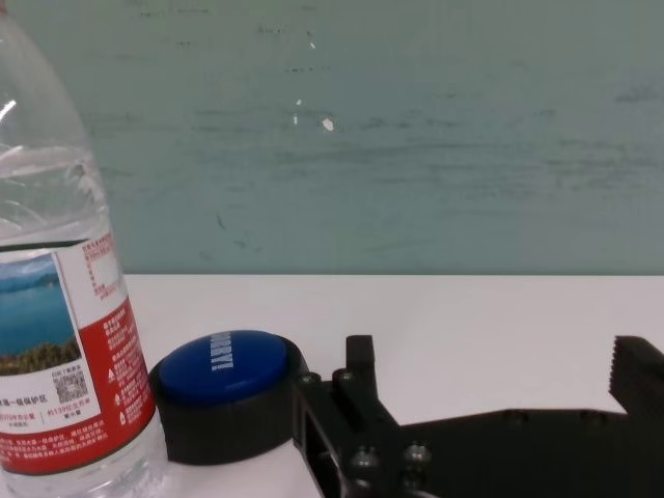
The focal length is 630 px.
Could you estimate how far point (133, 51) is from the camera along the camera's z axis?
1.675 feet

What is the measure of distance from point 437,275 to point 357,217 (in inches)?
3.13

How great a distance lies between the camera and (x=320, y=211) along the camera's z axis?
51.4cm

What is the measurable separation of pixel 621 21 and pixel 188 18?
1.023 feet

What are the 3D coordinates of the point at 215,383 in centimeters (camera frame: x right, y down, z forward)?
(-5.9, 5.9, 29.5)

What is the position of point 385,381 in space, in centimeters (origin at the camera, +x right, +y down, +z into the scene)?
(2.5, 7.0, 35.7)

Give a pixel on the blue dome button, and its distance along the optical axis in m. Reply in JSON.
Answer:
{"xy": [226, 398], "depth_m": 0.289}

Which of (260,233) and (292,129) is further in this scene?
(260,233)

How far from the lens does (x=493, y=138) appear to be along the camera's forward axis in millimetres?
459

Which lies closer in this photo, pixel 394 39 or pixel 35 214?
pixel 35 214

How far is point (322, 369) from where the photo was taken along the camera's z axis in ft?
1.236

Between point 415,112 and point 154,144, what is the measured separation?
22.4 cm

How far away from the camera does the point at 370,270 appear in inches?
20.47

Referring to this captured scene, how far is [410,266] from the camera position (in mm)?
509

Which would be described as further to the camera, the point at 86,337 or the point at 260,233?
the point at 260,233

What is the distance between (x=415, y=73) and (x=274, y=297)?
200 mm

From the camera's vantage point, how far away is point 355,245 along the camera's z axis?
516mm

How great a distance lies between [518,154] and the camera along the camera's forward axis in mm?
458
